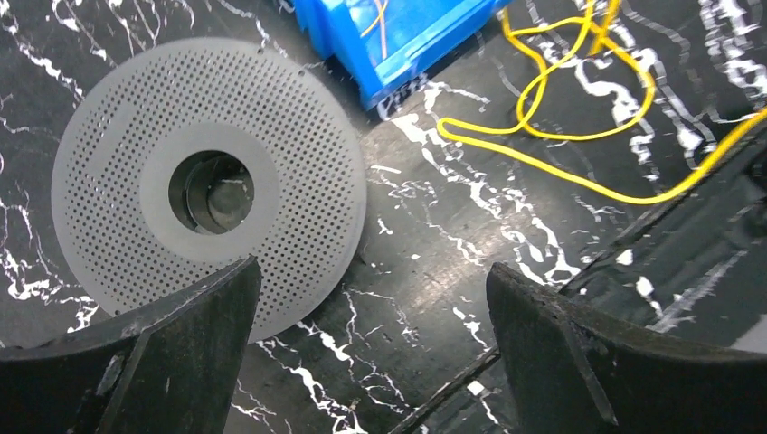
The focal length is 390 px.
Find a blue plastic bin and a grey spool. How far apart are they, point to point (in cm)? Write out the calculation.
Blue plastic bin: at (334, 27), depth ≈ 22.1 cm
Grey spool: at (209, 99), depth ≈ 24.8 cm
Gap across the image ≈ 8.9 cm
Depth gap = 24.8 - 22.1 = 2.7 cm
Distance = sqrt(gap across the image^2 + depth gap^2) = sqrt(8.9^2 + 2.7^2) = 9.3 cm
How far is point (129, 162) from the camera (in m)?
0.245
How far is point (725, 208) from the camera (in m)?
0.327
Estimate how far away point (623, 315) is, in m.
0.324
